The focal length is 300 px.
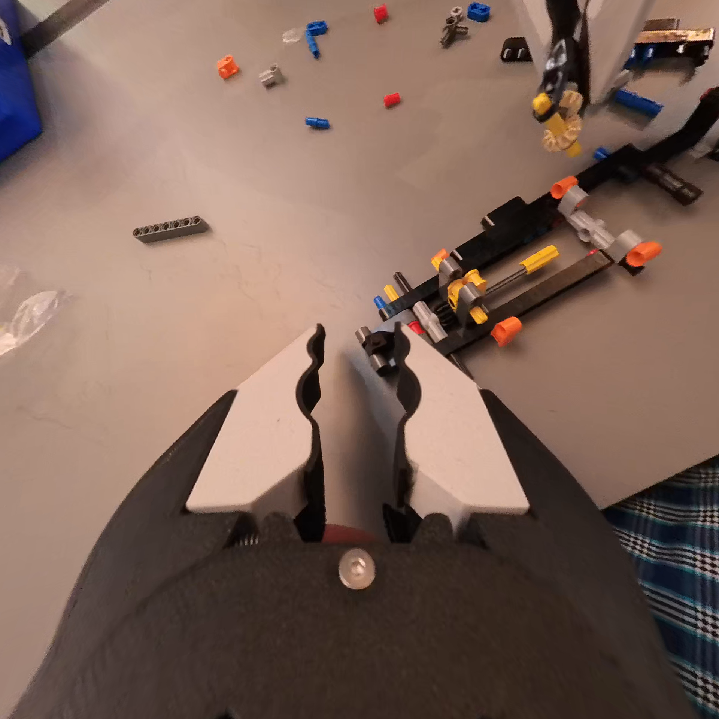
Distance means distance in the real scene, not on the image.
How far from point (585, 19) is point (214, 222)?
208 millimetres

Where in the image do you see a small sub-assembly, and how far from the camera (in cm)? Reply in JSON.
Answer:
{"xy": [560, 120], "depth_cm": 11.1}

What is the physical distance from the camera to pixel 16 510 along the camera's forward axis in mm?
190

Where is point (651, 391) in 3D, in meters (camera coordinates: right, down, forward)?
(0.128, 0.014, 0.133)

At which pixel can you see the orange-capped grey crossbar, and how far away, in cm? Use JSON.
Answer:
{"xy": [600, 236], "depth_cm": 14.1}

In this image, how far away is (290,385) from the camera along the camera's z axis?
0.312ft

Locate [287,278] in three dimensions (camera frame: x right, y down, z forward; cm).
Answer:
(-4.4, -5.0, 18.7)

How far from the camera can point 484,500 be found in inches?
2.49

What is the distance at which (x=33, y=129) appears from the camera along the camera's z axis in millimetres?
270

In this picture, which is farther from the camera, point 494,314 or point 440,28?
point 440,28

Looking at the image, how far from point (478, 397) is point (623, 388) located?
94mm

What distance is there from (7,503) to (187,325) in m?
0.161

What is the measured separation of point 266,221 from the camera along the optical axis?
0.200 meters

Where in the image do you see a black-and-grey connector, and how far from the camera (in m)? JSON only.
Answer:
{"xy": [375, 350], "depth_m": 0.153}

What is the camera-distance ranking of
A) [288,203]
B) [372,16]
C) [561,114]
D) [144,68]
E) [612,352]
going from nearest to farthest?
[561,114], [612,352], [288,203], [372,16], [144,68]

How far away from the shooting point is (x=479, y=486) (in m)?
0.066

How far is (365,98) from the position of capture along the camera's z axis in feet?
0.674

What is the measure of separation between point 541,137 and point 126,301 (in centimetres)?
28.2

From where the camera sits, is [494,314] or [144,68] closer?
[494,314]

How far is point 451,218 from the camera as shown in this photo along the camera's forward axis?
0.172 meters
